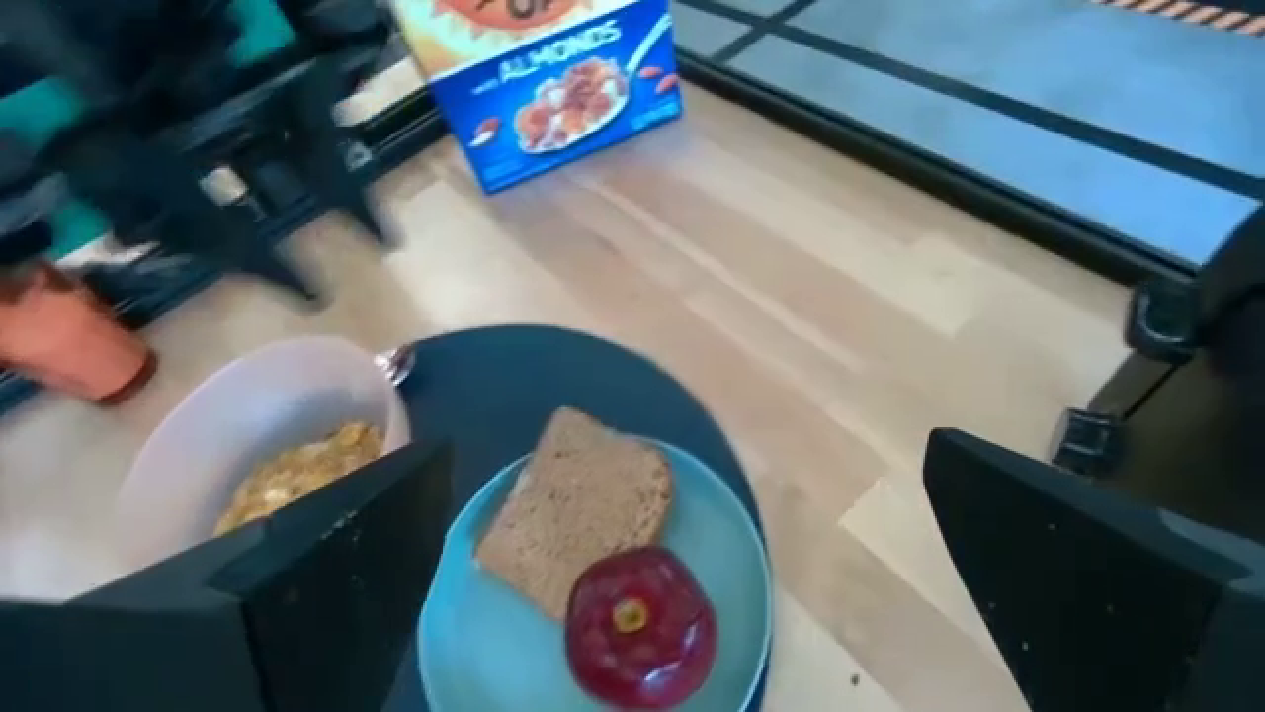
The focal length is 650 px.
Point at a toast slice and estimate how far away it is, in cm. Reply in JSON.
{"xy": [586, 505], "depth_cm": 36.0}
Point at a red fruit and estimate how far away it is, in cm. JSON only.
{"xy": [639, 606], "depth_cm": 26.6}
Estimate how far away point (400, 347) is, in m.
0.491
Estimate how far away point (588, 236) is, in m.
0.528
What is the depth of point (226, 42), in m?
0.244
